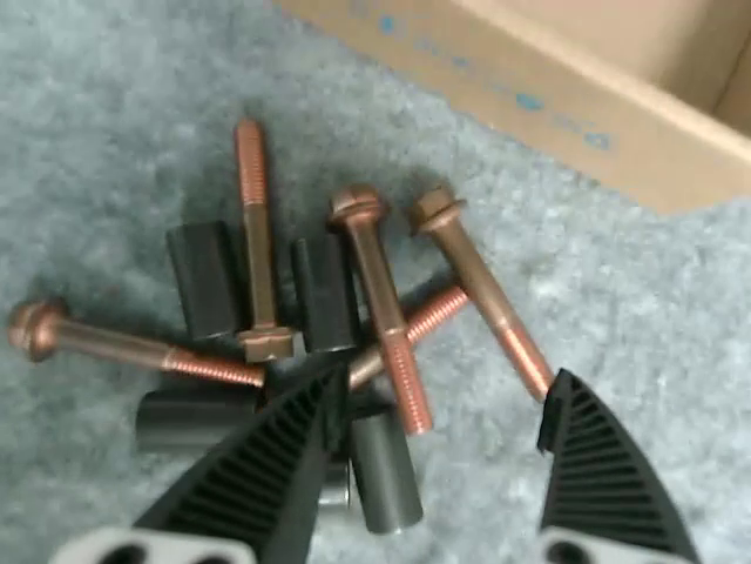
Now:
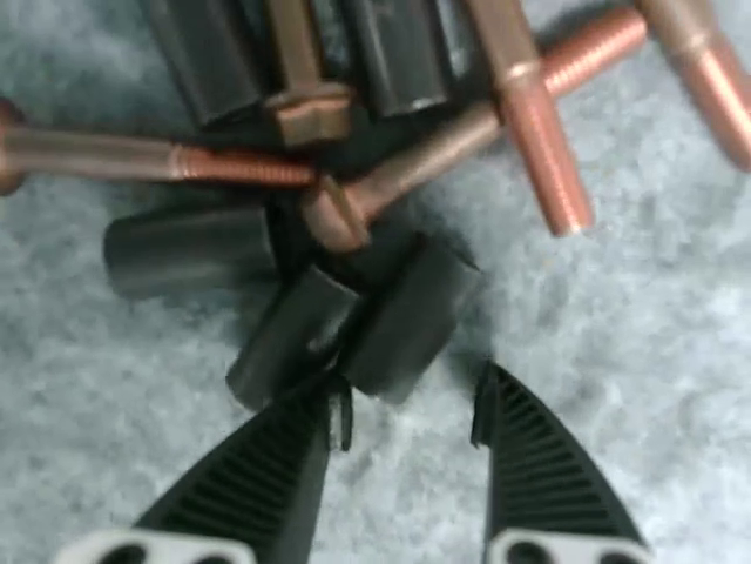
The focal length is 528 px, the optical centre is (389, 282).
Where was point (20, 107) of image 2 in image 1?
[64, 305]
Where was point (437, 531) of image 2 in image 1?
out of view
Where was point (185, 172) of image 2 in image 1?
[174, 365]
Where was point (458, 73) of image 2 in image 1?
[362, 320]
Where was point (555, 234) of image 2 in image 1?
[408, 433]
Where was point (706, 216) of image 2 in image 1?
[516, 428]
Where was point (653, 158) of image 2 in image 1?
[483, 386]
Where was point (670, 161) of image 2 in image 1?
[494, 389]
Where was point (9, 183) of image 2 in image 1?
[45, 354]
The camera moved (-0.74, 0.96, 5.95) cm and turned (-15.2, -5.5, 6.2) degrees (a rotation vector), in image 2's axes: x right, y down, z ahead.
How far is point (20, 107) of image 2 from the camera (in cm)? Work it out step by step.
In image 1: (64, 305)
Lens distortion: small
With the camera's turn undone = (64, 305) rotated by (15.2, 5.5, -6.2) degrees = (123, 197)
Disparity in x = 123 - 20 = 103 px
Pixels from centre = 123 - 389 = -266 px
Depth = (focal length * move right - pixels from centre * move ahead) / disparity = (528 * (-0.74) - (-266) * 5.95) / 103 = (-390.72 - (-1582.7)) / 103 = 1191.98 / 103 = 11.6 cm
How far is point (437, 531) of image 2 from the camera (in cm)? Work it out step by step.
In image 1: out of view, so can't triangulate
Estimated depth ≈ 13.1 cm
